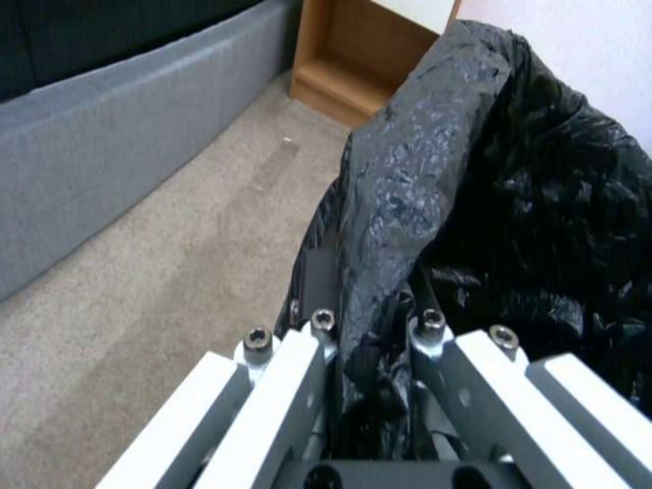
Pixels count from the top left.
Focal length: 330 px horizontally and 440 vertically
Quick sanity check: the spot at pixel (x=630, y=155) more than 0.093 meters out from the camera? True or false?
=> true
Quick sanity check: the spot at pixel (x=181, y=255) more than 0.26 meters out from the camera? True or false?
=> true
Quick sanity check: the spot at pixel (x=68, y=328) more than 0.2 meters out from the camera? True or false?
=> true
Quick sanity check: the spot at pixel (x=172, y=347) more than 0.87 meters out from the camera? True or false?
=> false
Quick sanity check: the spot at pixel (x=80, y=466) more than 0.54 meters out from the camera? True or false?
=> false
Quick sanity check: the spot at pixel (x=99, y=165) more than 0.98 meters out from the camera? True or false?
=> false
